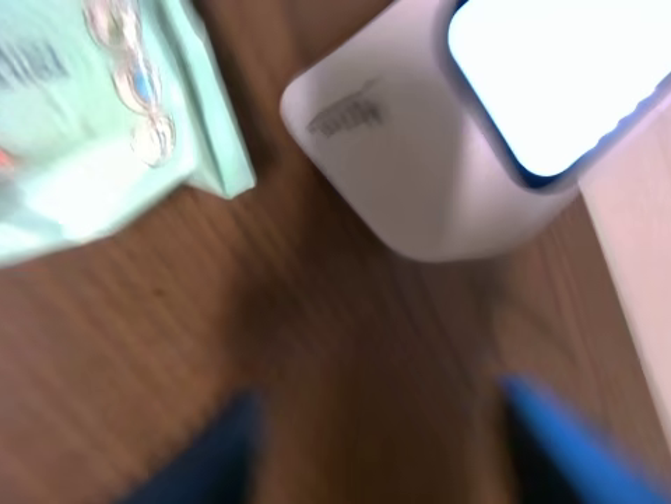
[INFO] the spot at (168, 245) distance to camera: 6.1 inches
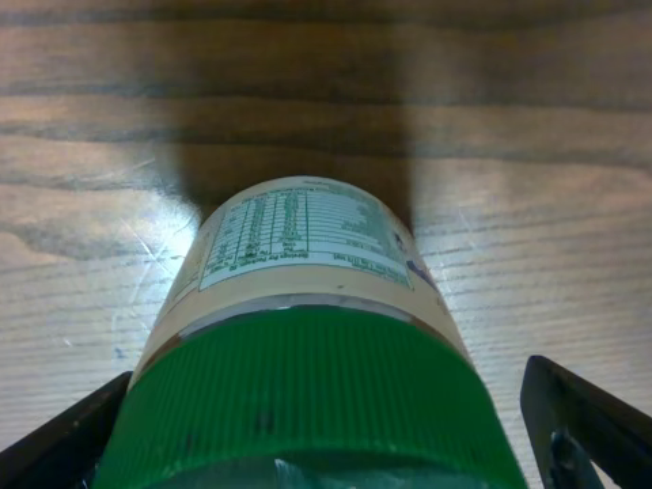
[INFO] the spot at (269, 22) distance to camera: 4.0 inches
